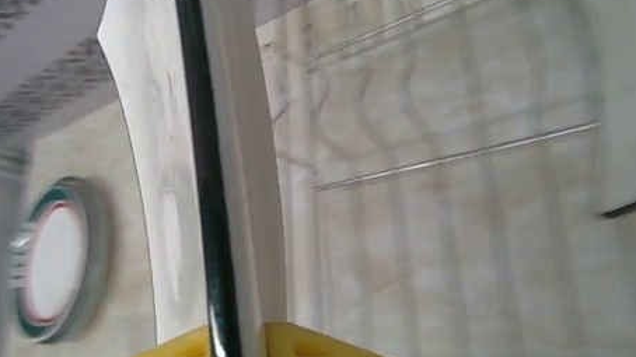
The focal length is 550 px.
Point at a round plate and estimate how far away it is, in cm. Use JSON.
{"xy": [60, 247], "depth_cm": 65.7}
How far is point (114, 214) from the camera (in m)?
0.65
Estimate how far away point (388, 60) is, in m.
0.42
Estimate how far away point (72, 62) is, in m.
0.62
